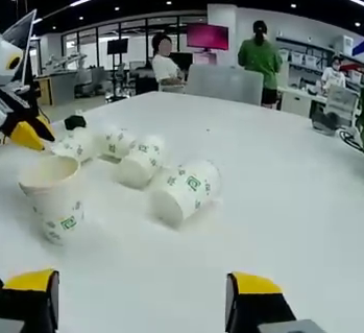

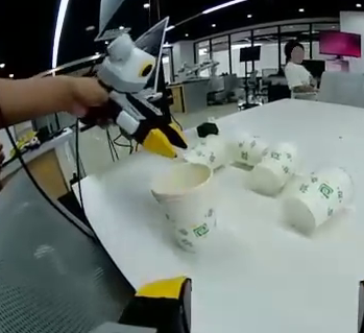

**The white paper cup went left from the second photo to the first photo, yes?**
yes

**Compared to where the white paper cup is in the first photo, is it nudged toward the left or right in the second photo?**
right

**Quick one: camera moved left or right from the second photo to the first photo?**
right

